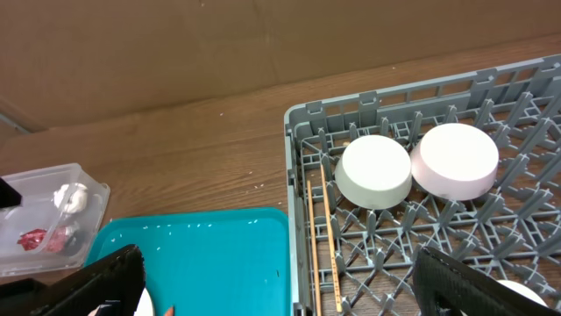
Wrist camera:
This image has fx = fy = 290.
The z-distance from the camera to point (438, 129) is 423 mm.
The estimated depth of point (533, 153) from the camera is 459 mm.
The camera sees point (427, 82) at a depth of 473 mm.
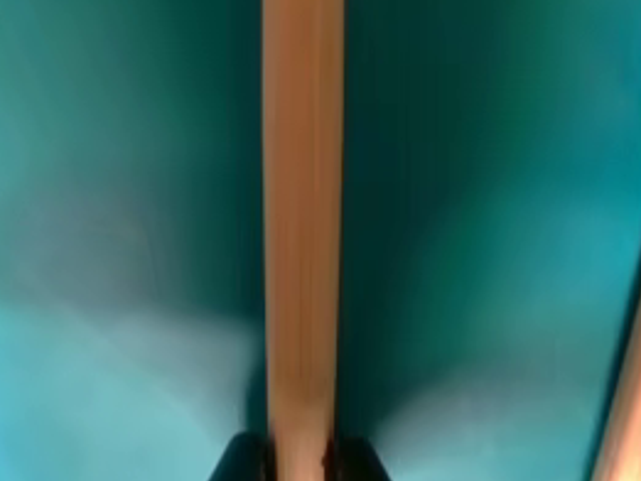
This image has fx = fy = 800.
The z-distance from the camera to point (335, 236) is 86 mm.
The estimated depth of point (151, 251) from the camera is 89 mm.
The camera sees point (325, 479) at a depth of 90 mm.
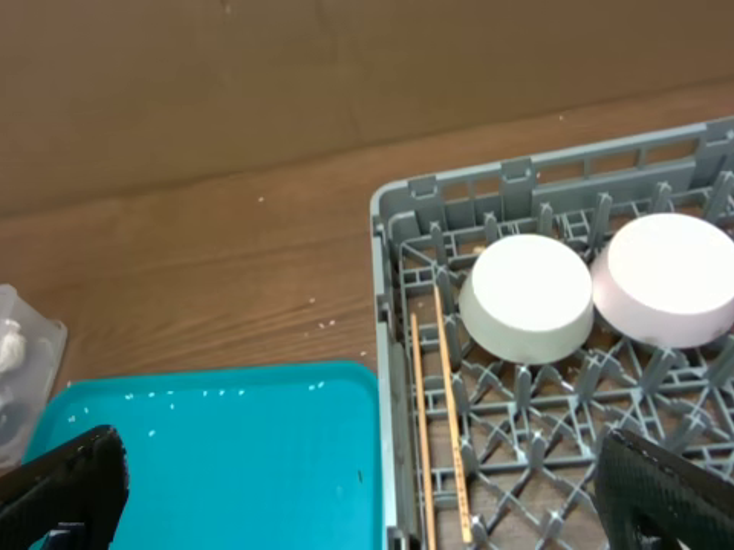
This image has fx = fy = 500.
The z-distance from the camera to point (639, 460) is 81 mm.
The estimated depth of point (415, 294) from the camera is 551 mm.
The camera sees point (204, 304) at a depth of 624 mm.
